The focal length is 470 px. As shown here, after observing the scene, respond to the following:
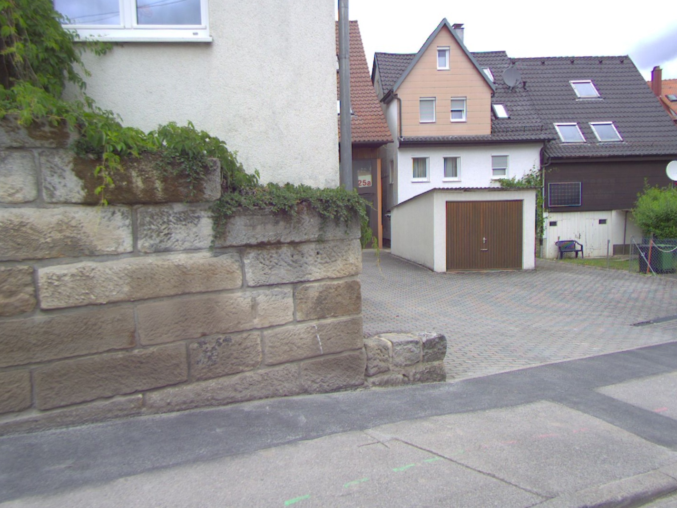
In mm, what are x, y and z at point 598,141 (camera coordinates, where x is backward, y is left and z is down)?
(-23452, -12283, -5168)

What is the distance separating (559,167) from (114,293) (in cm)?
2381

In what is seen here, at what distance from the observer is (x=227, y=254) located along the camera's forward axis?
3.49 meters

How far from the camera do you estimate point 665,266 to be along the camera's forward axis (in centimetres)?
1675

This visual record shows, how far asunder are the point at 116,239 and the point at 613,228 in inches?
1004

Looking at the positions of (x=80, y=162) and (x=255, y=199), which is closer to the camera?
(x=80, y=162)

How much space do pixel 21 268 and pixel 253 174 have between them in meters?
1.92

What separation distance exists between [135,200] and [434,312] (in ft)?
22.5

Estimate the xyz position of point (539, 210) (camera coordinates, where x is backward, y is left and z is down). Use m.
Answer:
(-23.18, -9.45, -2.00)

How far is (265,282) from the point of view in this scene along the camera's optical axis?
145 inches

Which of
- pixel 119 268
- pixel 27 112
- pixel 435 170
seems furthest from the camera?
pixel 435 170

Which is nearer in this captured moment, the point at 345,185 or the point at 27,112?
the point at 27,112

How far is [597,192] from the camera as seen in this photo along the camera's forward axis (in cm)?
2354

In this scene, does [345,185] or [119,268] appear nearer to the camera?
[119,268]

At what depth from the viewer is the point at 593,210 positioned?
23.8m

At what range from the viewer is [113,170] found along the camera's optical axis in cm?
295

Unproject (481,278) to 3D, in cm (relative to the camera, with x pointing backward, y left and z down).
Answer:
(-1318, -384, 64)

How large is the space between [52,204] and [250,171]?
166 centimetres

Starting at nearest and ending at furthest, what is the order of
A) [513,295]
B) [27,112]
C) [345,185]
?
[27,112] → [345,185] → [513,295]

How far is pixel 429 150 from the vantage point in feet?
73.2

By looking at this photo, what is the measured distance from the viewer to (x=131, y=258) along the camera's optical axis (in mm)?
3106

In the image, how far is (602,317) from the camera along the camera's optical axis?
9.19 m

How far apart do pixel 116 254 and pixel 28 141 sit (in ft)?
2.81
